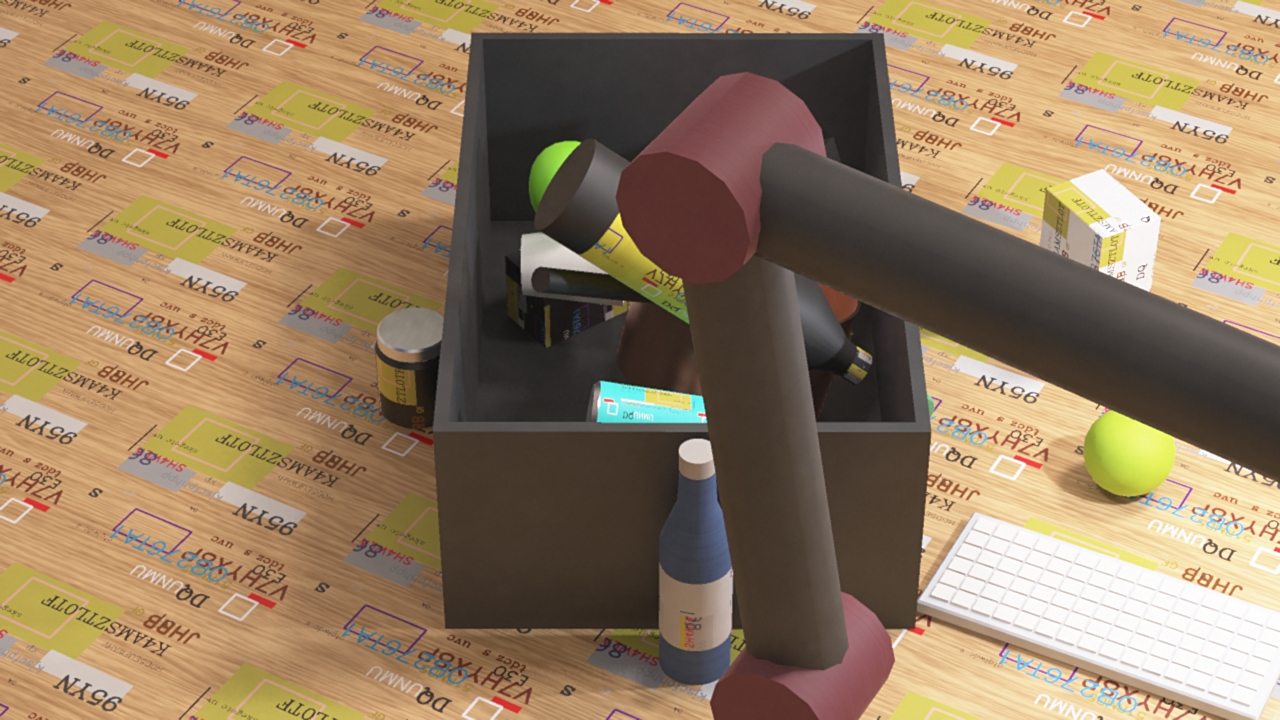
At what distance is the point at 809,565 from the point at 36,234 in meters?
1.141

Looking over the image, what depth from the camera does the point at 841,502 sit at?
7.459 feet

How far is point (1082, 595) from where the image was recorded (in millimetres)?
2372

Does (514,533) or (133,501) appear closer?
(514,533)

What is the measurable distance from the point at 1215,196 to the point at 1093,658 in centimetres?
71.7

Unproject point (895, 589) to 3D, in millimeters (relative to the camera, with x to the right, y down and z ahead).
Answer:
(215, 193, 2334)

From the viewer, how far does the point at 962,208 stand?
2.844 meters

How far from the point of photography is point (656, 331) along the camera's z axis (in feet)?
8.034

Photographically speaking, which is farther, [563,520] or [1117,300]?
[563,520]

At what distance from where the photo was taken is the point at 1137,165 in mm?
2903

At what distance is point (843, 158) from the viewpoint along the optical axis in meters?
2.772

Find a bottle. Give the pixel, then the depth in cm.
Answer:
(695, 576), 223.5 cm

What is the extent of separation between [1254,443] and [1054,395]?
3.088ft

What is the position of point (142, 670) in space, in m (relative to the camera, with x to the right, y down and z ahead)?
(-0.417, 0.260, 2.327)

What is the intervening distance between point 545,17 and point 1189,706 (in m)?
1.214

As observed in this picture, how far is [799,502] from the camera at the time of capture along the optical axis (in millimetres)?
1947

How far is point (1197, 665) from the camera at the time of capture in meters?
2.306

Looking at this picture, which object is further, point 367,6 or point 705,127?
point 367,6
